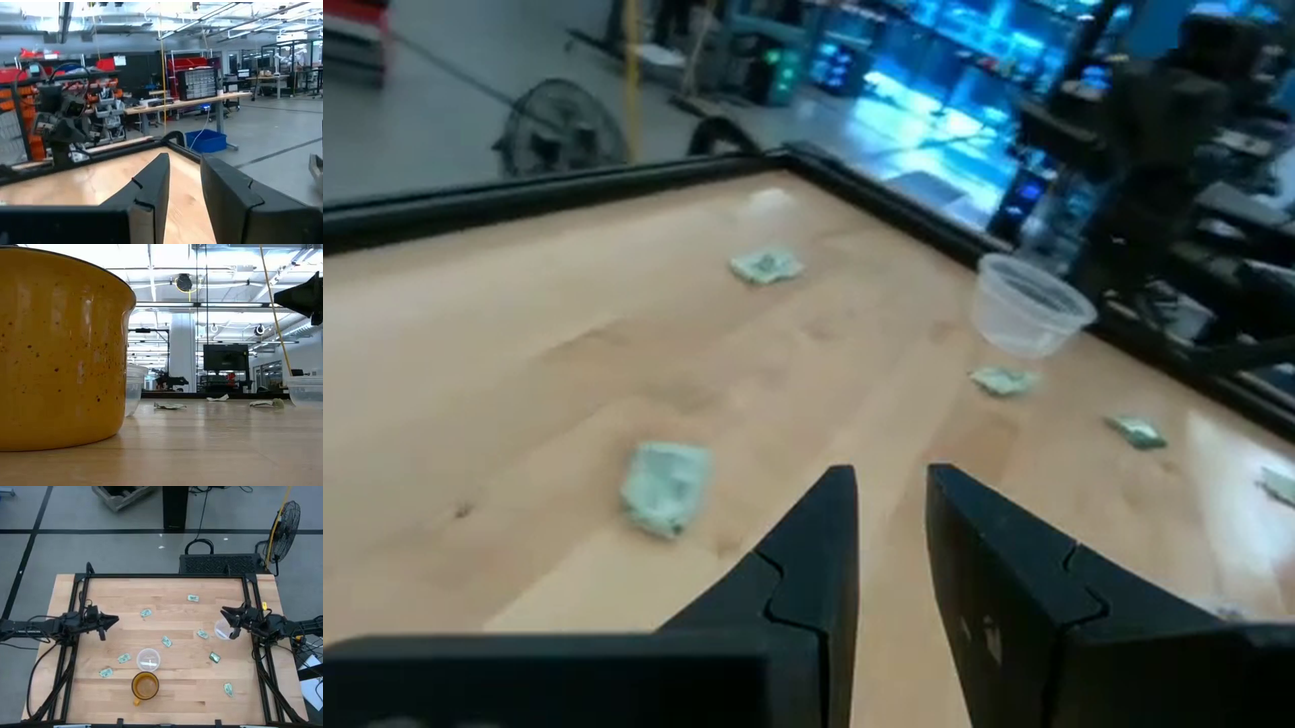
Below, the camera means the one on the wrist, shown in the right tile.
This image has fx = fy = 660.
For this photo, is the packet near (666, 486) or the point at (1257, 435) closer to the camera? The packet near (666, 486).
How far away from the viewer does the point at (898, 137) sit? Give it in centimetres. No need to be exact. 466 centimetres.
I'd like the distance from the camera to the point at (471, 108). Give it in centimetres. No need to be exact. 286 centimetres.
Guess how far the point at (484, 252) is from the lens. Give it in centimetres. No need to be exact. 38 centimetres.
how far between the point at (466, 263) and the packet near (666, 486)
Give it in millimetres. 190 millimetres.
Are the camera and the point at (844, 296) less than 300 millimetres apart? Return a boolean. False
